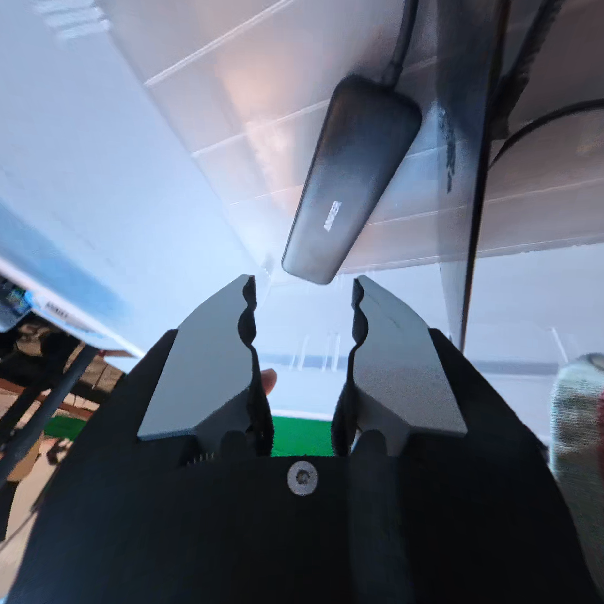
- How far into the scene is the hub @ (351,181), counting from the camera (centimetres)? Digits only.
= 13
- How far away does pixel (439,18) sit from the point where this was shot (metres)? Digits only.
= 0.09
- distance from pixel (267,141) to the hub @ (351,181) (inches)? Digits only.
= 2
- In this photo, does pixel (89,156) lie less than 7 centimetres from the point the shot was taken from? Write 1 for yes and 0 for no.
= 0
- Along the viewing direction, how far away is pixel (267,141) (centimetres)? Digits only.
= 14
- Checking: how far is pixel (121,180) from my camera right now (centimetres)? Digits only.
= 18
